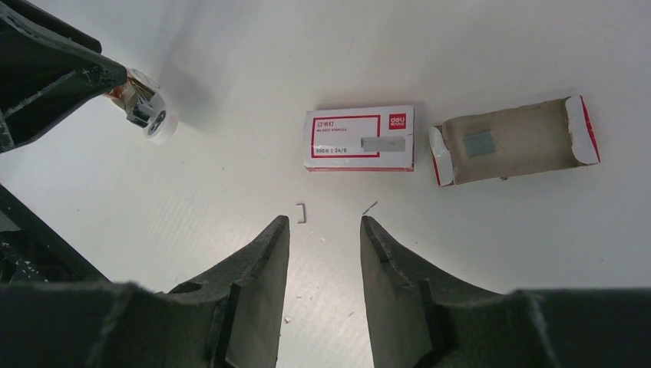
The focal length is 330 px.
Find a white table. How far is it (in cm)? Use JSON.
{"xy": [500, 254], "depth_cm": 18.9}
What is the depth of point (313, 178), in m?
0.22
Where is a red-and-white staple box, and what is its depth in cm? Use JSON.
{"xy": [359, 138], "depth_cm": 19.9}
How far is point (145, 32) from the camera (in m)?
0.27
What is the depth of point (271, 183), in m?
0.23
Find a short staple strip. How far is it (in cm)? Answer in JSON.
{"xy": [483, 142], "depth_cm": 18.7}
